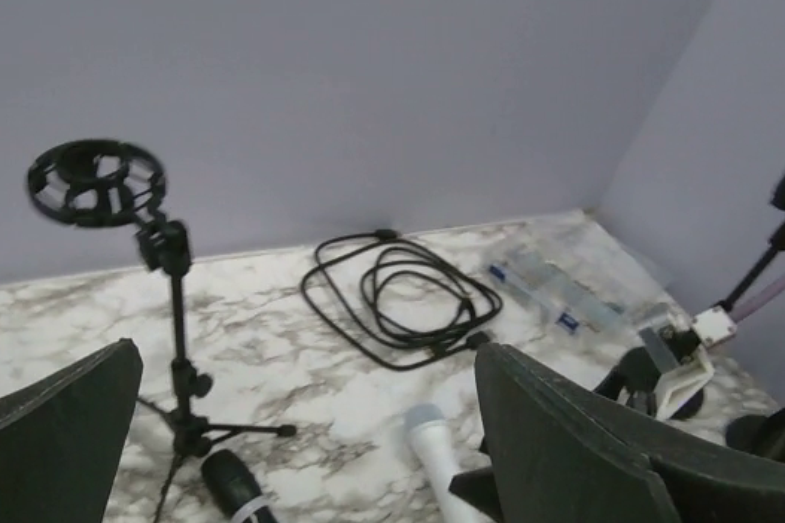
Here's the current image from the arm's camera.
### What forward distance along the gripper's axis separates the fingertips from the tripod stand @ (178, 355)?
approximately 6.9in

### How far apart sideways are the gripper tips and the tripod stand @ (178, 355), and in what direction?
left by 4.7in

